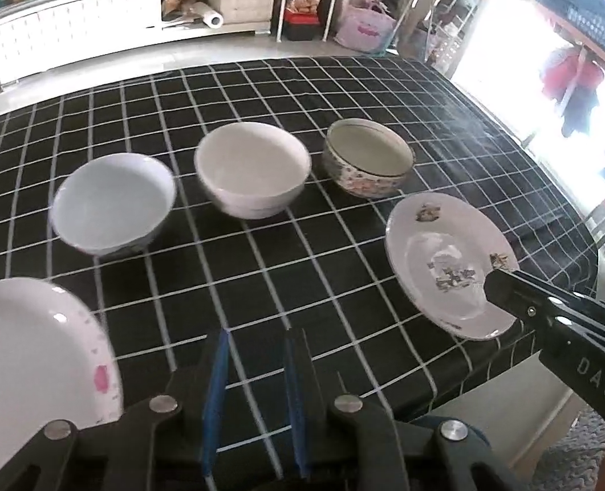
Which is closer to the camera if you compare pixel (313, 273) and pixel (155, 58)? Pixel (313, 273)
Which is closer to the camera if you compare pixel (90, 343) and pixel (227, 22)? Pixel (90, 343)
Which is closer to the camera if you compare pixel (125, 188) and pixel (227, 483)? Pixel (227, 483)
Find the distance between pixel (480, 338) and the camera. Roughly 29.9 cm
Give me the direct distance from pixel (480, 338) to pixel (155, 58). Roughly 168.8 cm
